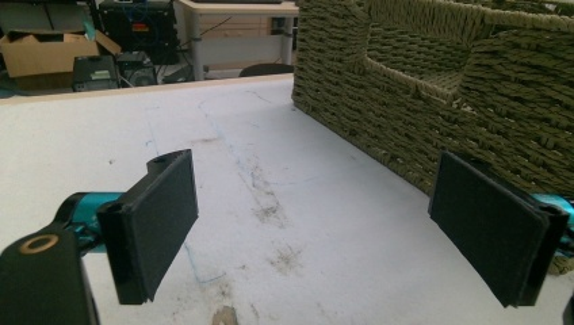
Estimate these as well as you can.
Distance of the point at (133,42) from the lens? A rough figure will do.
approximately 234cm
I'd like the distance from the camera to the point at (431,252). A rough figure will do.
approximately 17cm
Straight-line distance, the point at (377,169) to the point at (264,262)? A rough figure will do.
approximately 12cm
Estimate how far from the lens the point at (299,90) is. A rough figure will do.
approximately 32cm
